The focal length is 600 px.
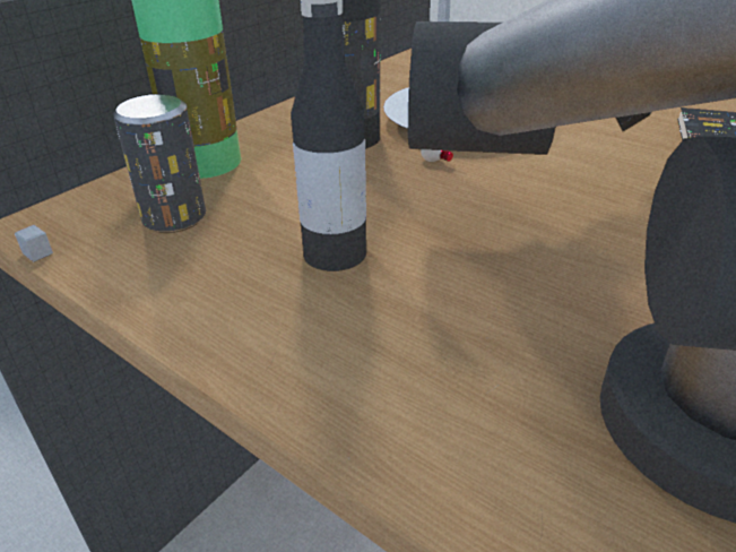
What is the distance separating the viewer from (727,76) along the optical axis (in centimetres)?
26.3

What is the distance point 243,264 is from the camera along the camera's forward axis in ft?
1.811

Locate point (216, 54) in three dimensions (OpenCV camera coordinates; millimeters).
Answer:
(-163, -238, 635)

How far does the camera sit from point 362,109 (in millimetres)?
478

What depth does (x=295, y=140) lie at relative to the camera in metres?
0.482

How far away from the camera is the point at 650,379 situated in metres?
0.382

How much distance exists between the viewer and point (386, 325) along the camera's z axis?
0.480 meters

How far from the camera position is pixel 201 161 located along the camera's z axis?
68.3cm

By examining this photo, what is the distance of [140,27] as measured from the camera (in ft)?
2.001

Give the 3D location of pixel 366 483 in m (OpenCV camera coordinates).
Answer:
(-0.001, 0.124, 0.364)

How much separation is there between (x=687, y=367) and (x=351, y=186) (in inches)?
10.85

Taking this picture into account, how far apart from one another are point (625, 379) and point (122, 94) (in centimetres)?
70.9

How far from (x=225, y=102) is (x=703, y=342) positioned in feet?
1.775

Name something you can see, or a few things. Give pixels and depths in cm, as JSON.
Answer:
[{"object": "can", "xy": [161, 162], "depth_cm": 54.9}, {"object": "block", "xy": [34, 243], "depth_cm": 55.1}, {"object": "bottle", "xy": [328, 139], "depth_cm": 46.6}]

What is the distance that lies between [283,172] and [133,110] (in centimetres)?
20.2
